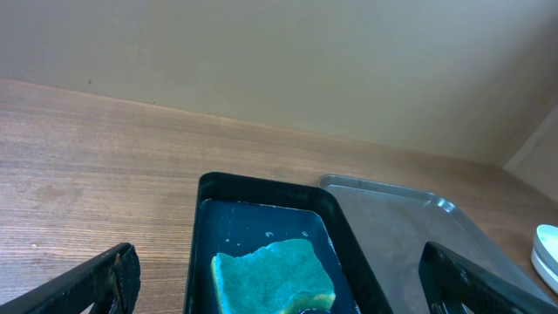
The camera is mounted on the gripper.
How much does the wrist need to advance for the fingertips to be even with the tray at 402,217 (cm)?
31.3
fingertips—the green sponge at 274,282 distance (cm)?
17.9
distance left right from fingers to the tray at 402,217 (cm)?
20.7 to the right
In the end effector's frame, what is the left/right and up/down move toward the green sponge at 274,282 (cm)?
0.4 to the left, 14.2 down
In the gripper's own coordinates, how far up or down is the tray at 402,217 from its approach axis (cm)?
22.8 down
